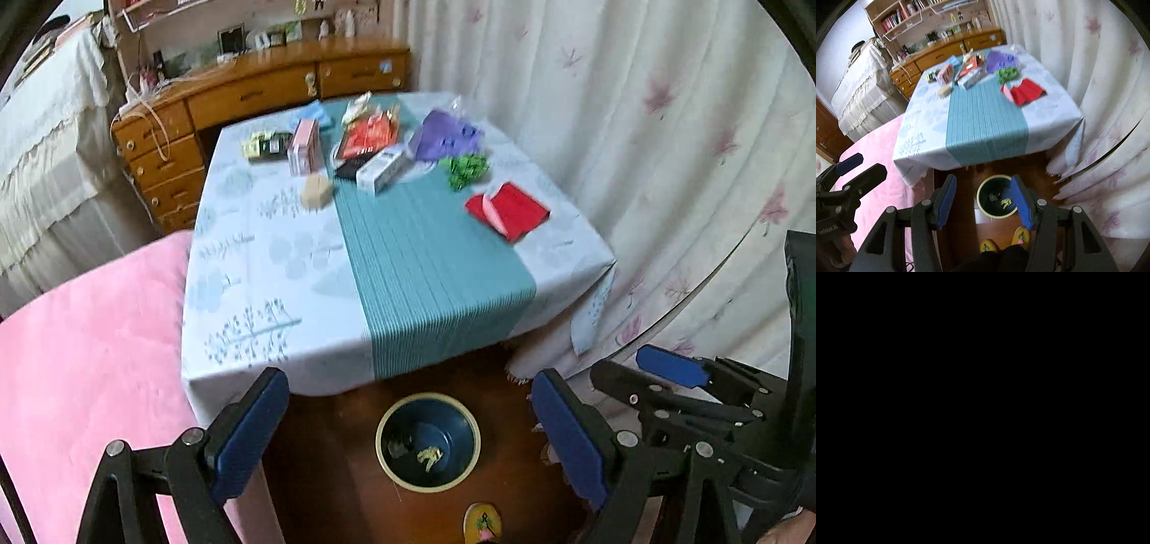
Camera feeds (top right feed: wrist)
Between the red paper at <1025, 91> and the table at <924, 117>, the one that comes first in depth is the red paper.
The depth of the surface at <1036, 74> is four hundred seventeen millimetres.
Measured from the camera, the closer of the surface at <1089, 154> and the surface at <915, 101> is the surface at <1089, 154>.
